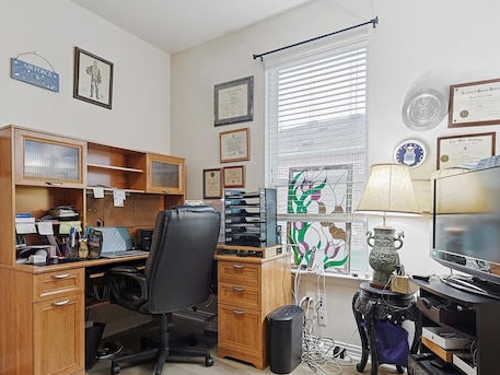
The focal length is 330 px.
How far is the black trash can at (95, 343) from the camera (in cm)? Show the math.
Edges: (97, 322), (85, 369)
Physical size ≈ 35.1 cm
Apparent size = √((97 - 85)² + (369 - 322)²) = 49 px
Distance = focal length × physical size / apparent size = 330 × 35.1 / 49 = 236.4 cm
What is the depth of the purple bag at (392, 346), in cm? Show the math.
Edges: (388, 320), (388, 364)
Physical size ≈ 29.7 cm
Apparent size = 364 - 320 = 44 px
Distance = focal length × physical size / apparent size = 330 × 29.7 / 44 = 222.8 cm
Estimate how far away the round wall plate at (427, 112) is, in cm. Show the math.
Edges: (401, 110), (447, 110)
Physical size ≈ 31.2 cm
Apparent size = 447 - 401 = 46 px
Distance = focal length × physical size / apparent size = 330 × 31.2 / 46 = 223.8 cm
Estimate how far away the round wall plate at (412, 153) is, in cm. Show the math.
Edges: (392, 154), (427, 154)
Physical size ≈ 24.2 cm
Apparent size = 427 - 392 = 35 px
Distance = focal length × physical size / apparent size = 330 × 24.2 / 35 = 228.2 cm
